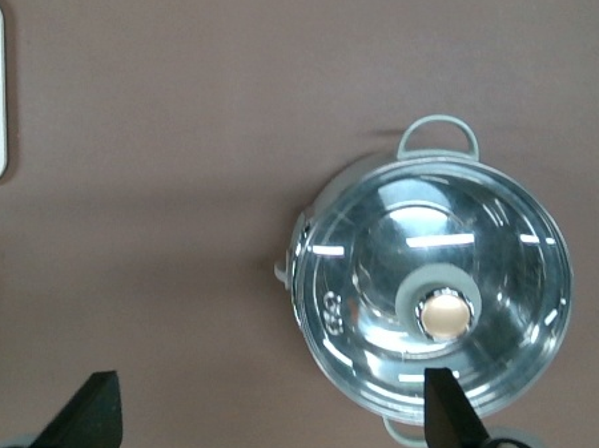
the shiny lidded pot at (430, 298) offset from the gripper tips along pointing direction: 232 millimeters
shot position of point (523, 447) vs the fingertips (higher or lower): lower
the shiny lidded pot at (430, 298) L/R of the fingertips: right
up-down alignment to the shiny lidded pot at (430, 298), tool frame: 52 millimeters down
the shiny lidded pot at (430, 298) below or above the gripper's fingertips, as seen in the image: above
